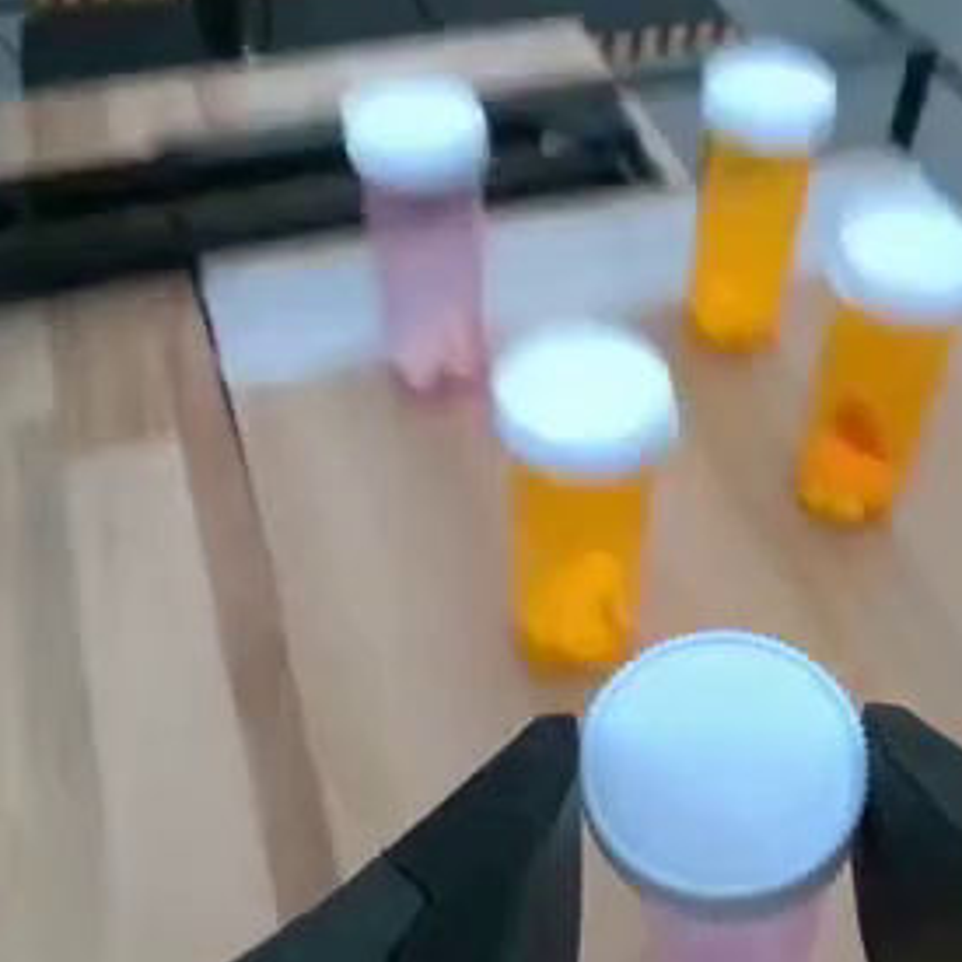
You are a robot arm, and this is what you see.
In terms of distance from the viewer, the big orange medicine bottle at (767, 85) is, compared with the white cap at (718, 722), farther.
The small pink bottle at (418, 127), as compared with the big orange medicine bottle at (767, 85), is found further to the left in the image.
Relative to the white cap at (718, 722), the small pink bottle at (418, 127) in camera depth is farther.
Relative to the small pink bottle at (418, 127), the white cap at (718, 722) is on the right in the image.
